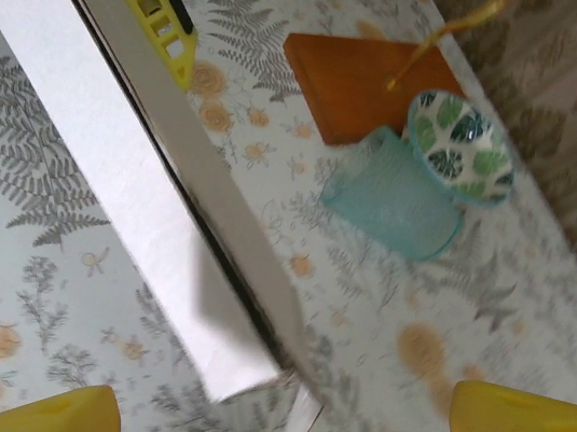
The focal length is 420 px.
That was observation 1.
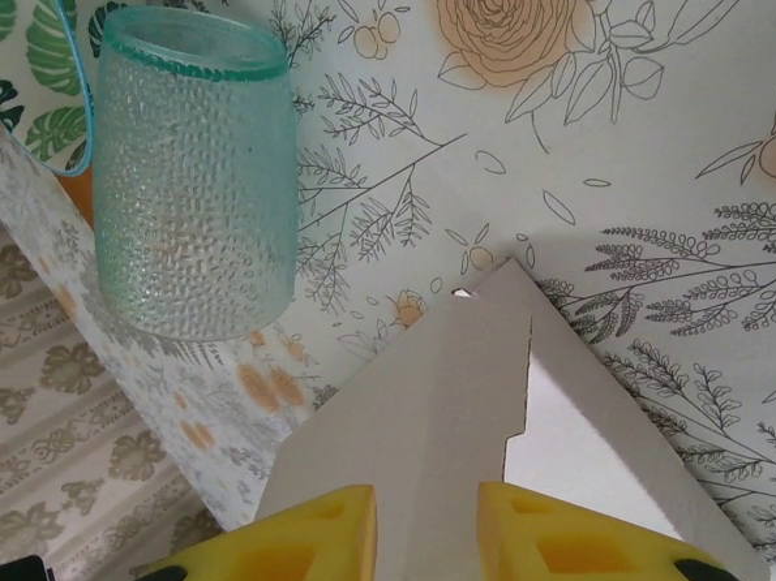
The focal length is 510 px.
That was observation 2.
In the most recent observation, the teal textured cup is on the left.
